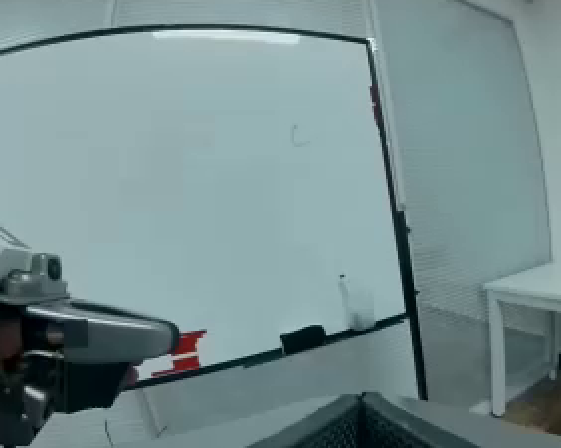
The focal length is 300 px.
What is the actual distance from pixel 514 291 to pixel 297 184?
1.06 metres

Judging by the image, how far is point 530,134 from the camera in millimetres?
1341

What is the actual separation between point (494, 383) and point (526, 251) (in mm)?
762

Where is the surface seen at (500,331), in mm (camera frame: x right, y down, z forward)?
(1042, 530, 1138)

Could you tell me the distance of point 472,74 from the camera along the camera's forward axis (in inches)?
50.41

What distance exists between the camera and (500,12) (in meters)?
1.34

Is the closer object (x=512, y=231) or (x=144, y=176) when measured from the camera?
(x=144, y=176)

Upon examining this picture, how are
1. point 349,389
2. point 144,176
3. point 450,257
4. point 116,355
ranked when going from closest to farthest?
point 116,355, point 144,176, point 349,389, point 450,257

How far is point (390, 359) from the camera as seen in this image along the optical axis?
3.630 ft

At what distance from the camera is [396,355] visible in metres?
1.11

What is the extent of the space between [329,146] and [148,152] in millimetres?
458

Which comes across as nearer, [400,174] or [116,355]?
[116,355]

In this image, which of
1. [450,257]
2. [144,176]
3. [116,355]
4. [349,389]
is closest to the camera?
[116,355]

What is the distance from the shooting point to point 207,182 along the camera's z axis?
0.75m

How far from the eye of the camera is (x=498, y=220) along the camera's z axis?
1.26m

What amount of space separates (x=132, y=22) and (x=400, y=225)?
121.4 cm

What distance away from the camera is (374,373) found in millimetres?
1093

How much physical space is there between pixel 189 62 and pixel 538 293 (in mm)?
1448

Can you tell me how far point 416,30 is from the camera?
1.24 metres

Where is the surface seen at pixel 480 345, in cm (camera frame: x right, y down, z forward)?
(97.2, 61.9, 120.2)

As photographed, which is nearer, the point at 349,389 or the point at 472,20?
the point at 349,389

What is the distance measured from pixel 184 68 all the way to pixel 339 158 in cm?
47.1

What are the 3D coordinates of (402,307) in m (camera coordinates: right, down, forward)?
(0.362, 0.256, 0.834)
